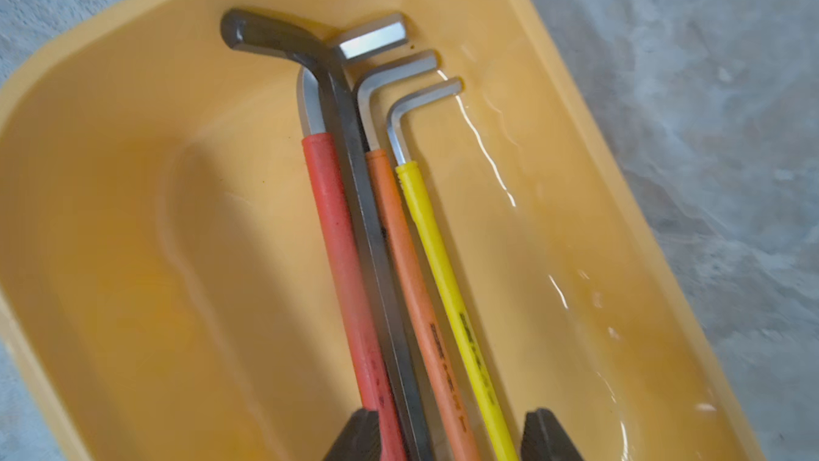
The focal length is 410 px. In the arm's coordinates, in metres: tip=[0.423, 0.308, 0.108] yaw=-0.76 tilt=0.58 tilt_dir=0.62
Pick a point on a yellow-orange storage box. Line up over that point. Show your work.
Yellow-orange storage box: at (72, 59)
Where the gripper would land: (434, 339)
Offset right in the picture ~ -0.103 m
Offset up in the picture ~ 0.083 m
Picture right, in the arm's axes = (cos(yaw), sin(yaw)) = (cos(-0.76), sin(-0.76)) = (0.725, -0.689)
Picture up, in the arm's axes = (-sin(yaw), cos(yaw)) = (0.689, 0.725)
Move = offset right * picture right + offset up * picture up = -0.103 * (0.725, -0.689) + 0.083 * (0.689, 0.725) = (-0.017, 0.131) m
Target = tip + move = (0.423, 0.308) + (-0.017, 0.131) = (0.406, 0.439) m
Distance to move = sqrt((-0.017)**2 + 0.131**2) = 0.132 m
Lined up already (within 0.02 m)? 0.132 >= 0.02, so no
